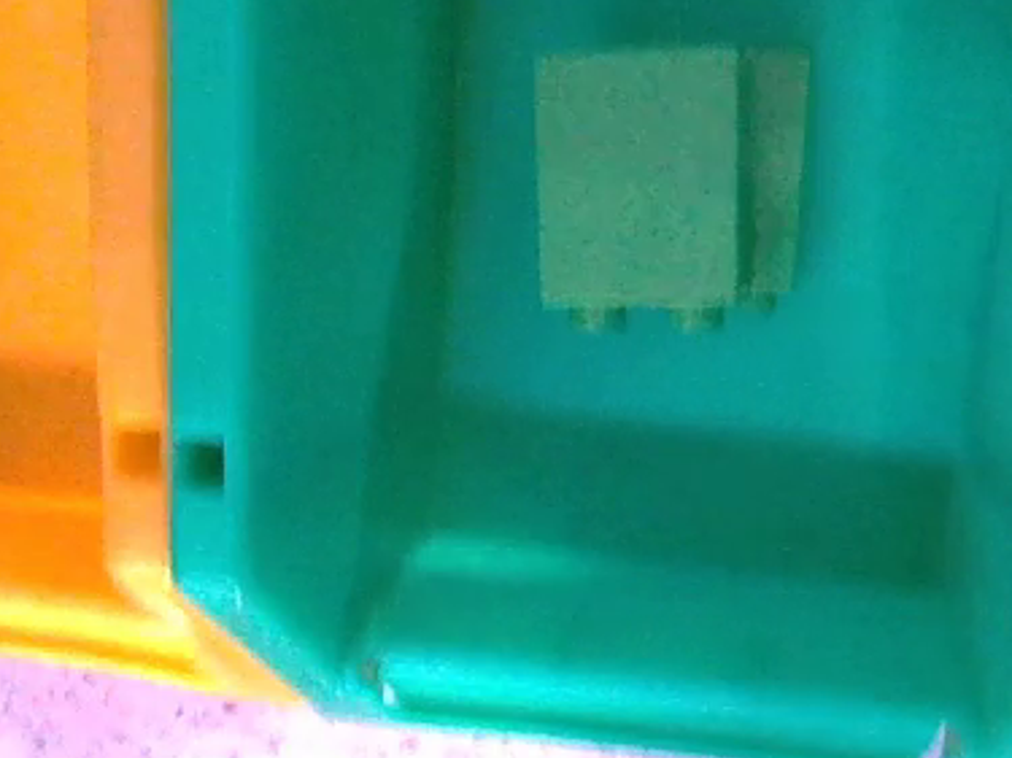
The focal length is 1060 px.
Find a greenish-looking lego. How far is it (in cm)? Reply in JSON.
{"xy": [667, 147], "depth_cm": 15.7}
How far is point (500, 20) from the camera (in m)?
0.19
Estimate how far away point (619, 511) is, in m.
0.20
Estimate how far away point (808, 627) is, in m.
0.18
